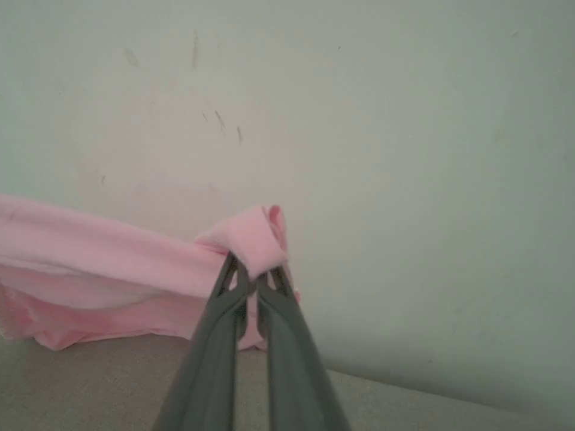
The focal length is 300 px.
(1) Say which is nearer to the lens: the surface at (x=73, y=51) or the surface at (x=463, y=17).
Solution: The surface at (x=463, y=17).
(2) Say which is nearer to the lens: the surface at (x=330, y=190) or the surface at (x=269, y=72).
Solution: The surface at (x=269, y=72).
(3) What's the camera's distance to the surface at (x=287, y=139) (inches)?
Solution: 10.3 inches.
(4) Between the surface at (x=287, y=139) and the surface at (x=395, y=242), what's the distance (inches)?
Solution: 5.4 inches.
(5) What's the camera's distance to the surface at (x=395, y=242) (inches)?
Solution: 11.3 inches.
